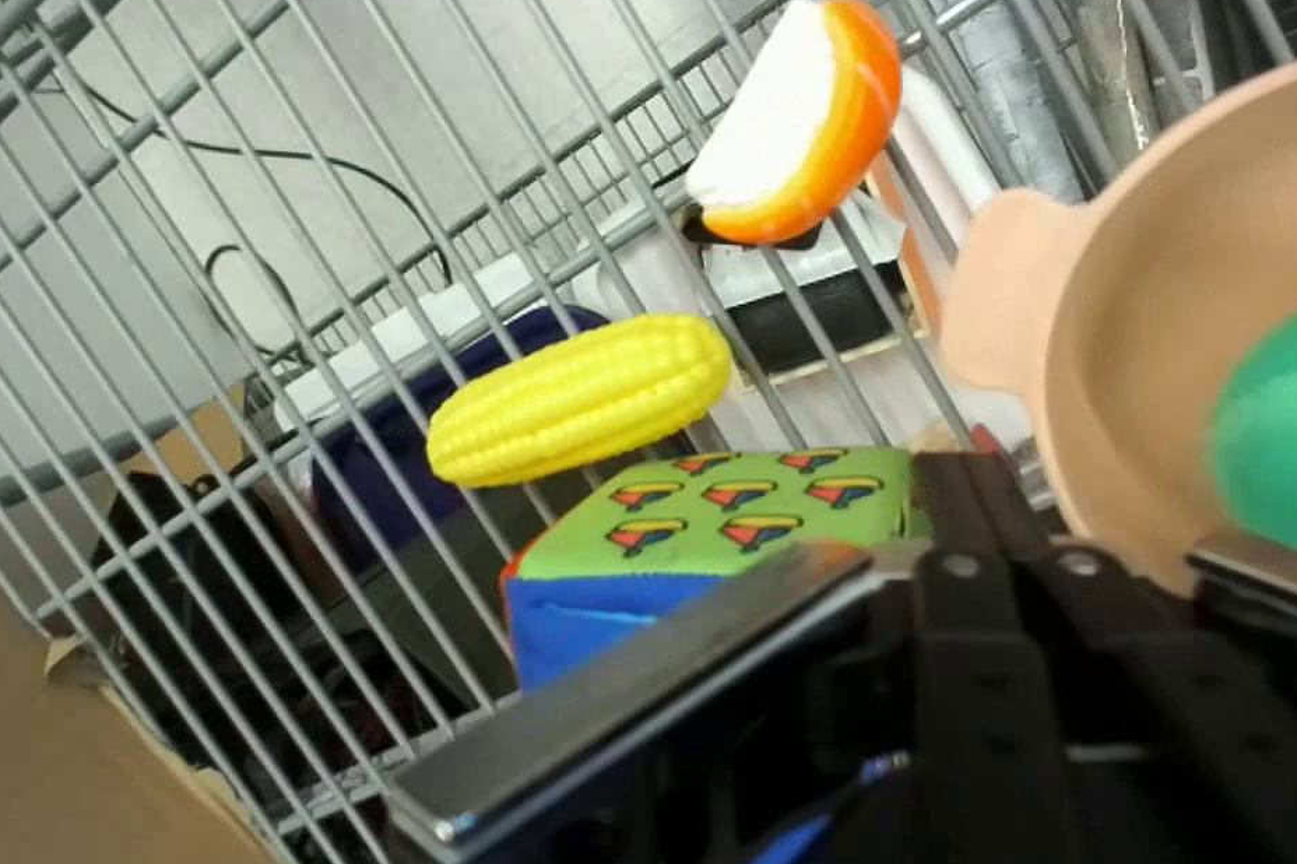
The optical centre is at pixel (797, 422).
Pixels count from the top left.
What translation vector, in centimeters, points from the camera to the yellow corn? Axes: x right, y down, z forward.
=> (-4.2, -0.8, 24.5)
